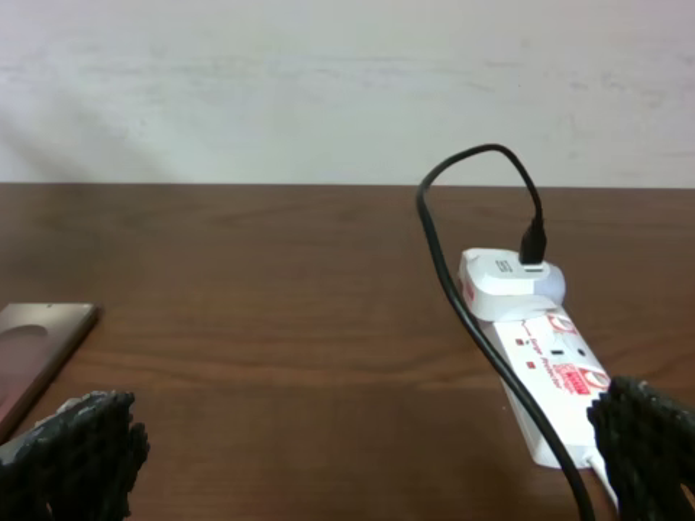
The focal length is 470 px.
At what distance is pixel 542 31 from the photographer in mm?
507

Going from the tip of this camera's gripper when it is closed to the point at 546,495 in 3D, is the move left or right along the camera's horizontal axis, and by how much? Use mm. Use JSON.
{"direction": "right", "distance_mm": 107}

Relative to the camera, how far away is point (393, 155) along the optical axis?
22.86 inches

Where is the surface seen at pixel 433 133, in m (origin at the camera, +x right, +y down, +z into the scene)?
(0.104, -0.153, 0.566)

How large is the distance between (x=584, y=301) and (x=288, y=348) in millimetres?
249

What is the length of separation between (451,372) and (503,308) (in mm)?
59

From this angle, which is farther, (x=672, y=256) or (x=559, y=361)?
(x=672, y=256)

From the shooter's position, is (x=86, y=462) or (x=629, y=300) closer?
(x=86, y=462)

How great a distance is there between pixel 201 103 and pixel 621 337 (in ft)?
1.61

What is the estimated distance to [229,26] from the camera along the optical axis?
505mm

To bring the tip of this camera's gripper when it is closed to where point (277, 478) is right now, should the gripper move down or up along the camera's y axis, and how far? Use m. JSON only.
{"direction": "down", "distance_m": 0.087}

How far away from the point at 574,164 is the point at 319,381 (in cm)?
45.0

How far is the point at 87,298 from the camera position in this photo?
396 mm

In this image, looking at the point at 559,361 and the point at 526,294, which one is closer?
the point at 559,361

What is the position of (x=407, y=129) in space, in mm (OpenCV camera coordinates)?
(72, -158, 564)

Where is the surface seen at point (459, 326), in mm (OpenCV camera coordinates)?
(89, 52, 371)

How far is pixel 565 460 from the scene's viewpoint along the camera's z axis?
25.8 cm

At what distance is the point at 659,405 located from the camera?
76mm

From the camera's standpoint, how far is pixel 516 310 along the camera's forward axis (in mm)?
338

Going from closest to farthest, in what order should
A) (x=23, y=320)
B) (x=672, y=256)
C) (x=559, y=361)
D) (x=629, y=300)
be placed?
(x=559, y=361) → (x=23, y=320) → (x=629, y=300) → (x=672, y=256)

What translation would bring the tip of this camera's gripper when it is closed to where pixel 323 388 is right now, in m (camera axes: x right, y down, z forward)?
(-0.017, 0.052, 0.221)

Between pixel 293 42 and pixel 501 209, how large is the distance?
0.30 metres

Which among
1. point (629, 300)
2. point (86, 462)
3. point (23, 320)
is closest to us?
point (86, 462)

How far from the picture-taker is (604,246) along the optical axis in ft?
1.55

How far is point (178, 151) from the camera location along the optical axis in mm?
577

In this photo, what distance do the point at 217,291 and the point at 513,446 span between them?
0.26 meters

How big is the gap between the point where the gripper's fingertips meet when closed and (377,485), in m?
0.19
